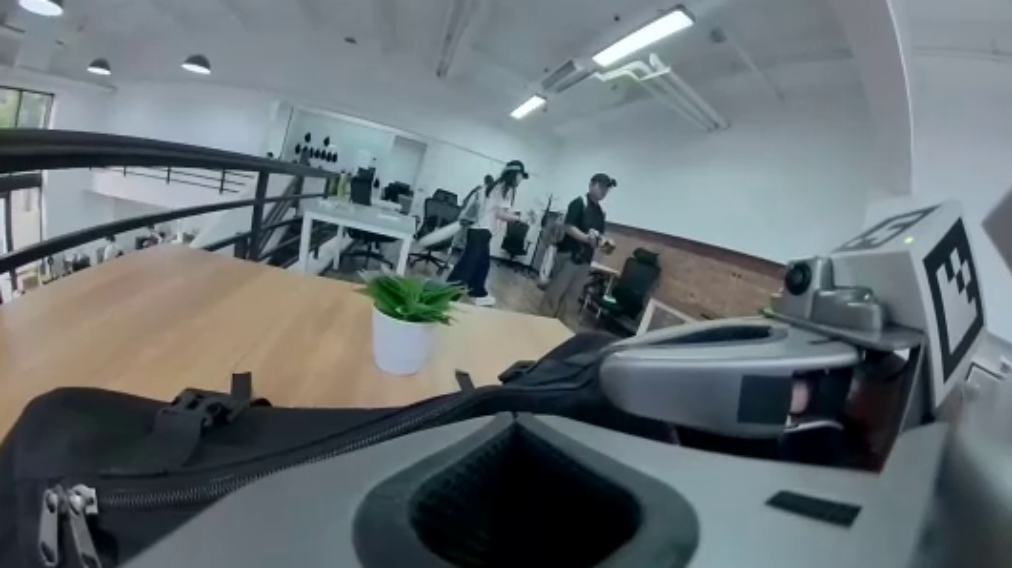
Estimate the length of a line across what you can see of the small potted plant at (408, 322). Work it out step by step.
True span ≈ 14.9 cm
Edge pixels: (402, 375), (414, 276)
Span in pixels = √((414 - 402)² + (375 - 276)²) = 100 px
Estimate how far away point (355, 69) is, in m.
4.317
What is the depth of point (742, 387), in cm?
8.0
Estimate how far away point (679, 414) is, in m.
0.092
